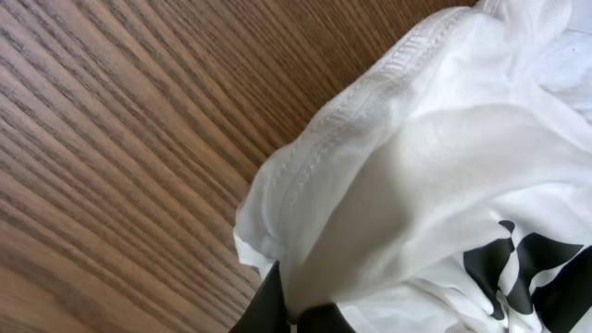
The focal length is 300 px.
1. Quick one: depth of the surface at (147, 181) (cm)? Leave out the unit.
12.0
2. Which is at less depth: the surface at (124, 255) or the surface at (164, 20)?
surface at (164, 20)
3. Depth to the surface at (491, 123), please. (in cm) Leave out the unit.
12.1
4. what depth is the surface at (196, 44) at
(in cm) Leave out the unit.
10.1
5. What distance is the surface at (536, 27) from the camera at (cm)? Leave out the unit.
10.8
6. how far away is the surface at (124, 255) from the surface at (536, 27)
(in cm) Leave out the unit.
18.9
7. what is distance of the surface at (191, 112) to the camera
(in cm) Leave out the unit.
11.0
